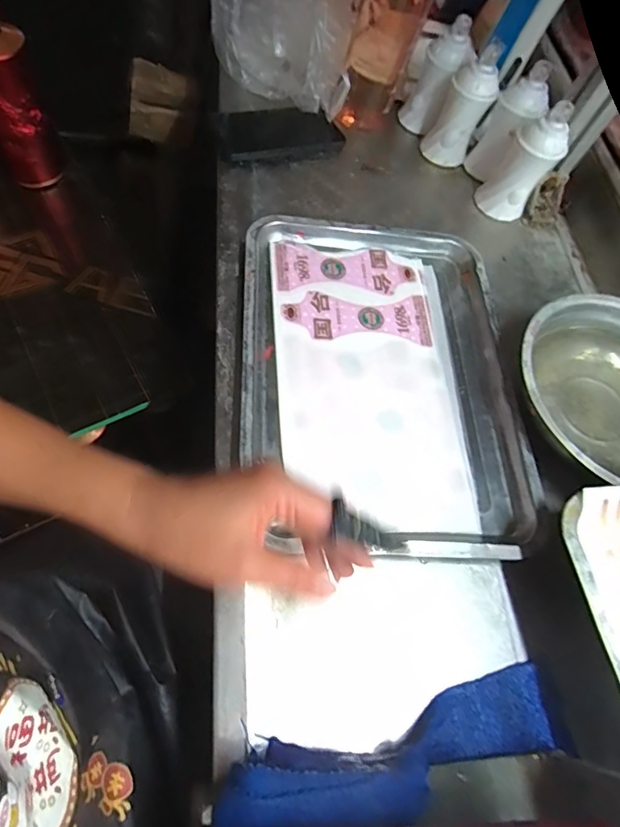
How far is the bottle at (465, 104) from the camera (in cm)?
55.2
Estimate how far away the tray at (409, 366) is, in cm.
43.3
